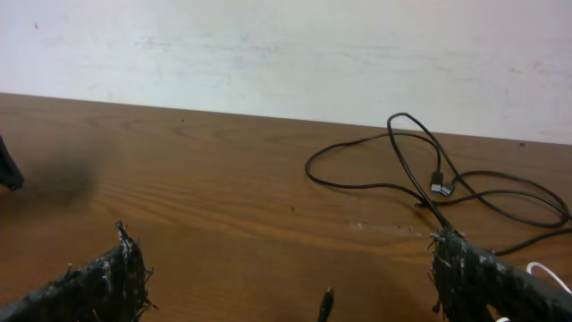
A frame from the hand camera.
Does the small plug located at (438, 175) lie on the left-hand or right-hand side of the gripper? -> Looks like right.
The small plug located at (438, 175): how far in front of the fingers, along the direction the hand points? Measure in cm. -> 32.4 centimetres in the pointing direction.
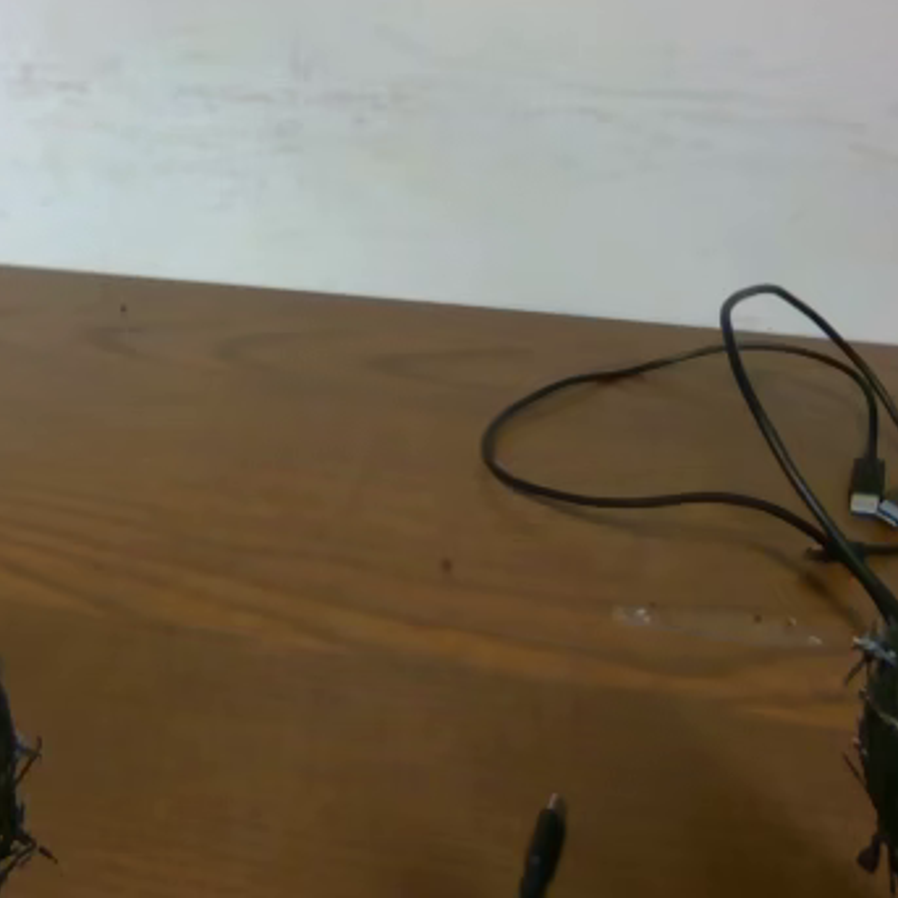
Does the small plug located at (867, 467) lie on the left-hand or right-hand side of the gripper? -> Looks like right.
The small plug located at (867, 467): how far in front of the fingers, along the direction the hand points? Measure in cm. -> 32.7 centimetres in the pointing direction.
